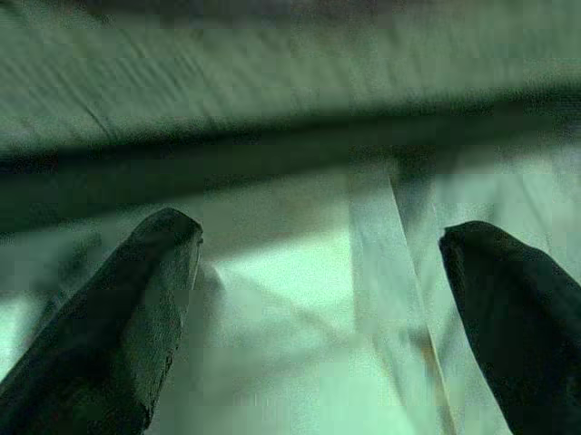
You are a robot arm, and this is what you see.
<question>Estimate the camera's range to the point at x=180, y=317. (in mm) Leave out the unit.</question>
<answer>90</answer>
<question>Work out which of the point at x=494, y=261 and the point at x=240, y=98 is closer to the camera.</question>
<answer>point at x=494, y=261</answer>
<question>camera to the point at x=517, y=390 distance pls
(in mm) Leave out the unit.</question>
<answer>69</answer>
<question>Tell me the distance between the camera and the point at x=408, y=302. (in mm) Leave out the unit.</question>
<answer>589</answer>
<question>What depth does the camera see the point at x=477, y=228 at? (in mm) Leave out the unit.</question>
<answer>90</answer>
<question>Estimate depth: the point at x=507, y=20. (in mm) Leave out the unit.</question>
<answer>204</answer>
